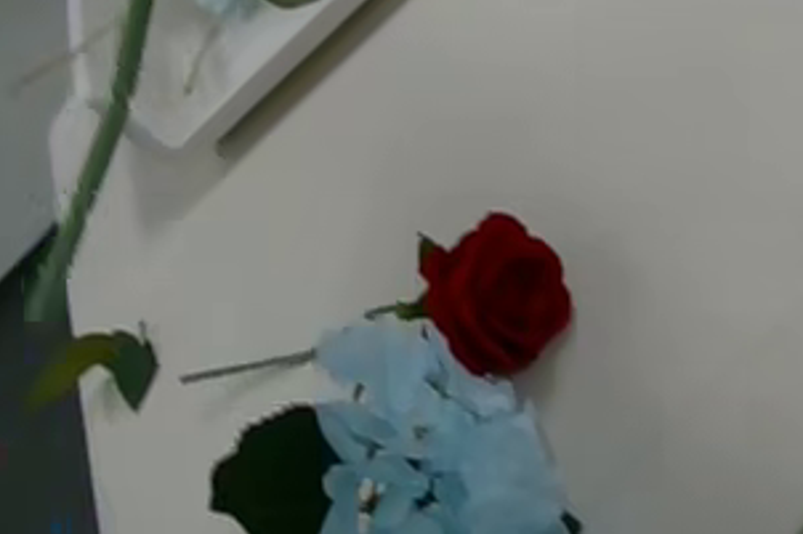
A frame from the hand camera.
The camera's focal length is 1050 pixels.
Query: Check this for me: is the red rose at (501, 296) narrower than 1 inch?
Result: no
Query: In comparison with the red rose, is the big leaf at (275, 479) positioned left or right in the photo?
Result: left
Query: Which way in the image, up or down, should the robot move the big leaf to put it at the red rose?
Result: up
